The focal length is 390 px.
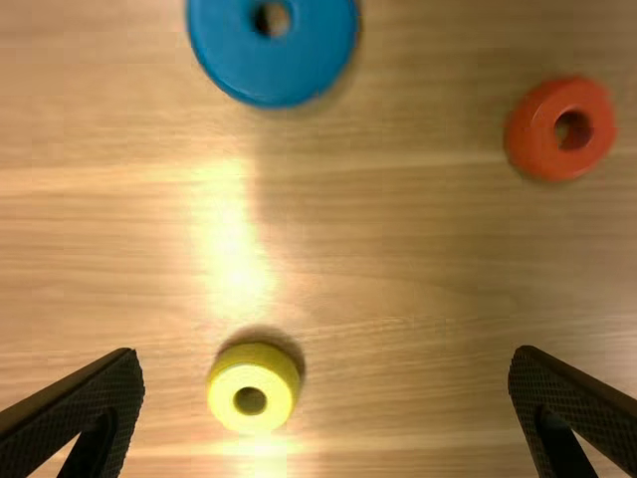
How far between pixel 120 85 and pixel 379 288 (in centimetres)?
15.4

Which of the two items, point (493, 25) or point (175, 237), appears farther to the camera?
point (175, 237)

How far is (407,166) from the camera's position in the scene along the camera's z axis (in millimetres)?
182

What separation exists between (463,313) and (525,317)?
34mm

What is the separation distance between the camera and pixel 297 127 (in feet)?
0.580

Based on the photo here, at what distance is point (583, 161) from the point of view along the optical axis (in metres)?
0.163

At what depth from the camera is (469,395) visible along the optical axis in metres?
0.220

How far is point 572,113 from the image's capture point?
16.0 cm

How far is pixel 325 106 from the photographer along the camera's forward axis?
174 mm

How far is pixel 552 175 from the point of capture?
0.546ft

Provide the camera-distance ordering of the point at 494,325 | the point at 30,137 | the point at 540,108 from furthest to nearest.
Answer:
the point at 494,325
the point at 30,137
the point at 540,108

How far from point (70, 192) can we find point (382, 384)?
18.9 centimetres

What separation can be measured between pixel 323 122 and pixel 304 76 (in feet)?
0.089

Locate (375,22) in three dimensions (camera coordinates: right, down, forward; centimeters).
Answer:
(2.3, -9.1, 16.4)

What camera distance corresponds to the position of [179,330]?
0.680ft

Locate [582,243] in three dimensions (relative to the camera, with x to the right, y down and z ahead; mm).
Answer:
(131, 3, 194)

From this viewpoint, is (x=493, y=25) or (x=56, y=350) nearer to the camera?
(x=493, y=25)

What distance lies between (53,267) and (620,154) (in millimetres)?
283

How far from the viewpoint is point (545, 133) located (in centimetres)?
15.9

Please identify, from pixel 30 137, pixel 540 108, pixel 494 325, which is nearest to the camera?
pixel 540 108

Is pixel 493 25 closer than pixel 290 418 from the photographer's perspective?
Yes

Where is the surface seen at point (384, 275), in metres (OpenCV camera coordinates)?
(0.032, 0.019, 0.198)

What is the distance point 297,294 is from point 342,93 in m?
0.100
